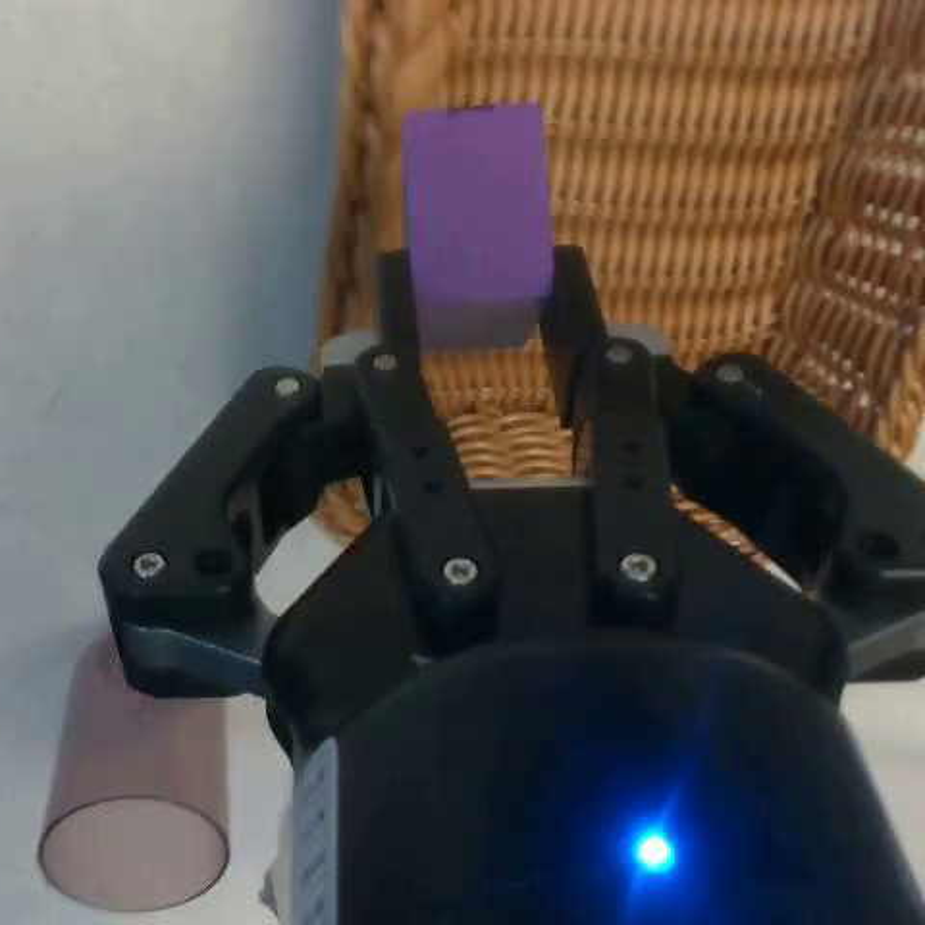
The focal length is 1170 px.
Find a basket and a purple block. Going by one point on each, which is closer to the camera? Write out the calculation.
Basket: pixel (694, 174), depth ≈ 37.8 cm
Purple block: pixel (476, 214), depth ≈ 21.2 cm
Comparison: 21.2 < 37.8
Answer: purple block
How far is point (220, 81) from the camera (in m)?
0.356
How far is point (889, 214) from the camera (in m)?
0.363
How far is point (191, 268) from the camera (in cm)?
39.3
